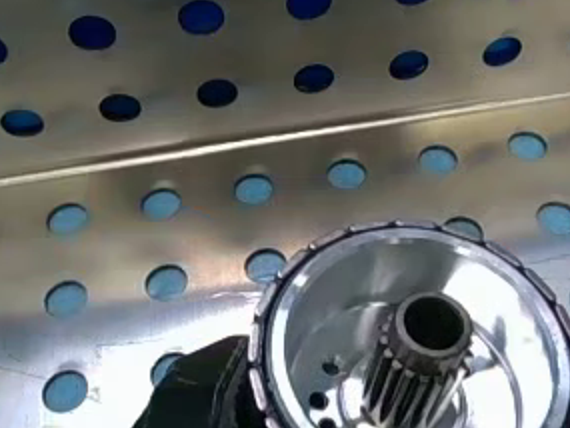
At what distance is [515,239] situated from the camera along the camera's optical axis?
0.383 feet

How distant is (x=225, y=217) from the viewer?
0.121m

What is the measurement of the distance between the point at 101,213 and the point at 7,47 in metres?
0.028

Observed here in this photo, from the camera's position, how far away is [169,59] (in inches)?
4.46

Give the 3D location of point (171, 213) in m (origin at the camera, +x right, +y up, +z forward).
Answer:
(-0.017, 0.000, 0.122)

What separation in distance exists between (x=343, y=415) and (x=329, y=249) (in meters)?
0.019

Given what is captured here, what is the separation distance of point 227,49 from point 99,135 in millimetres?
25

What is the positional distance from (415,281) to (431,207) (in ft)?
0.110

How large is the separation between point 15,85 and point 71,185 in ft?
0.061

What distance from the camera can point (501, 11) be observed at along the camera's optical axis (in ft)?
0.380

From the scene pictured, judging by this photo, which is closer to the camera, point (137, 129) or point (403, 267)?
point (403, 267)

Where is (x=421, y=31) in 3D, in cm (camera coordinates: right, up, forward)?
(2.0, 2.7, 11.7)

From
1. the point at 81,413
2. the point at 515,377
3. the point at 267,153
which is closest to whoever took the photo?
the point at 515,377

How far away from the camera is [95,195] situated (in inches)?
4.85

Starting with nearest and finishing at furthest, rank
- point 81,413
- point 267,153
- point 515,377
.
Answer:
1. point 515,377
2. point 81,413
3. point 267,153

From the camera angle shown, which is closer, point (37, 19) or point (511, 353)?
point (511, 353)

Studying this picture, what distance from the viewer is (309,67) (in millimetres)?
119

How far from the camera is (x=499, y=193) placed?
122mm

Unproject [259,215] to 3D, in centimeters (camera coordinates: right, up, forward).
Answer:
(-0.4, 0.0, 12.1)

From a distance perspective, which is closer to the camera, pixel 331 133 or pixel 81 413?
pixel 81 413

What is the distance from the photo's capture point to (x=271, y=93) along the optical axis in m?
0.121

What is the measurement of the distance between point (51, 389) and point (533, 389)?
63 mm

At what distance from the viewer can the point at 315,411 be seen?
8.1 centimetres
